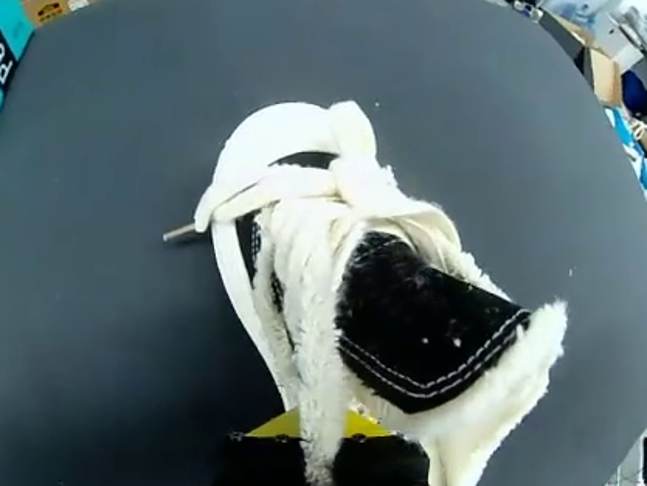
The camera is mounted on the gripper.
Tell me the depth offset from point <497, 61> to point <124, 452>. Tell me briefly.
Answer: About -177 mm.
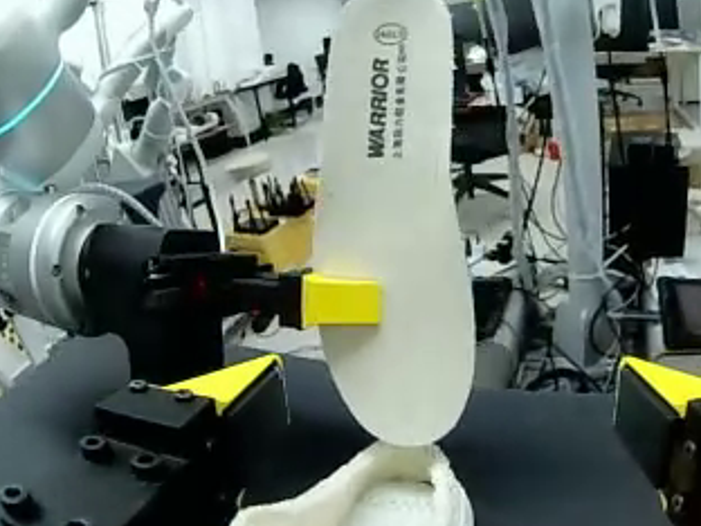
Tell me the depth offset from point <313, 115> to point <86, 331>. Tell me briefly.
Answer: About -6078 mm.
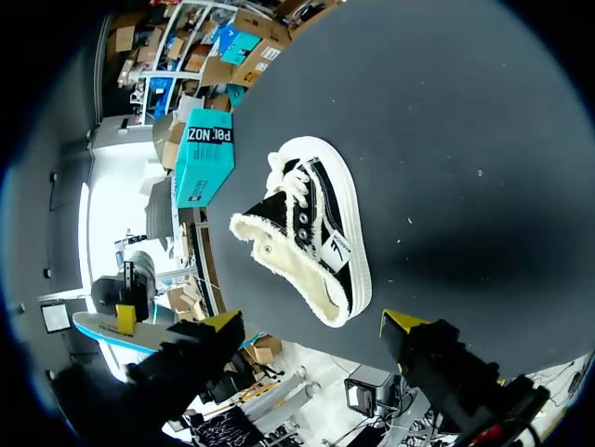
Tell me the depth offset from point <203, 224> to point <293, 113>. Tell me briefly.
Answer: About -1058 mm.
